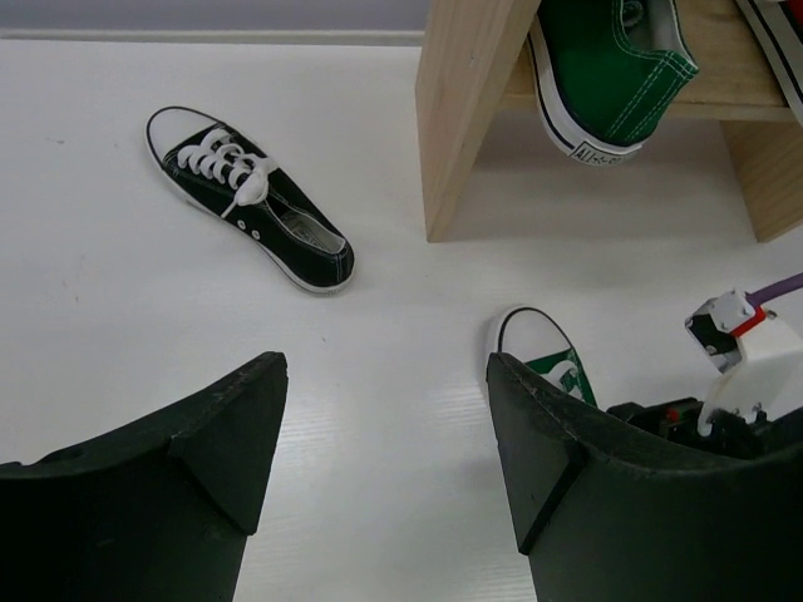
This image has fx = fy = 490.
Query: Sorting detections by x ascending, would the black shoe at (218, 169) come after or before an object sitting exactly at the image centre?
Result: before
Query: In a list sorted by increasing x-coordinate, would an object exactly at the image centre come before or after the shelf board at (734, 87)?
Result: before
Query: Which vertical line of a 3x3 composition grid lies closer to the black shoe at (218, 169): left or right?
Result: left
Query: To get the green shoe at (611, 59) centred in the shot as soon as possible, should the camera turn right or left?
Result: right
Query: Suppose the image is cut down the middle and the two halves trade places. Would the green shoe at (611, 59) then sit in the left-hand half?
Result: yes
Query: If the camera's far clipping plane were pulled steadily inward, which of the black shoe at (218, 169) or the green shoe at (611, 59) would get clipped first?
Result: the black shoe
